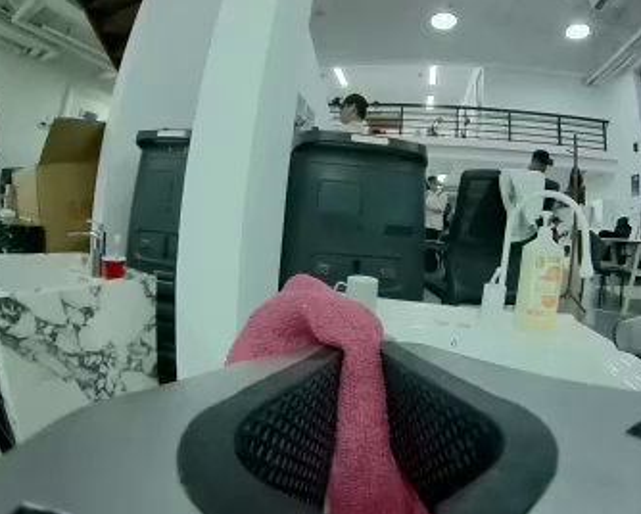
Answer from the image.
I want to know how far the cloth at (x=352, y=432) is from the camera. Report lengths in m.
0.11 m.
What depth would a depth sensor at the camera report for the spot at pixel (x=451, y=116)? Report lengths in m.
5.57 m.
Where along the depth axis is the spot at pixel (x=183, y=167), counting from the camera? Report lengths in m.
1.23 m.
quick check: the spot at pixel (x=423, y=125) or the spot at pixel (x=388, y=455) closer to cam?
The spot at pixel (x=388, y=455).
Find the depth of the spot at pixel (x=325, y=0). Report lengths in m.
4.44 m.
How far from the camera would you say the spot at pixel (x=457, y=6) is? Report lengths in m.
3.94 m.
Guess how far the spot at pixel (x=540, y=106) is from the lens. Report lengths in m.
4.56 m.
